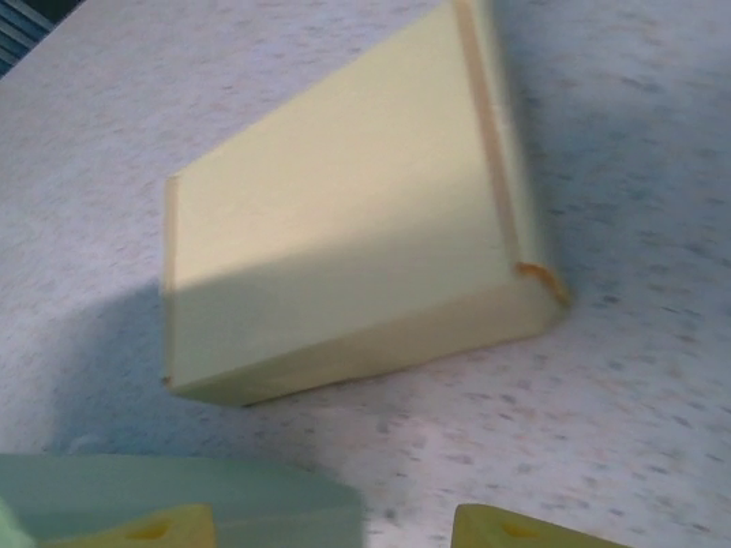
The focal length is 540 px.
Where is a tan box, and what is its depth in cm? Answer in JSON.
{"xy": [356, 237], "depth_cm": 17.1}
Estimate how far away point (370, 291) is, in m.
0.16
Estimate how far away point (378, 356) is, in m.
0.19
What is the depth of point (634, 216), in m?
0.16
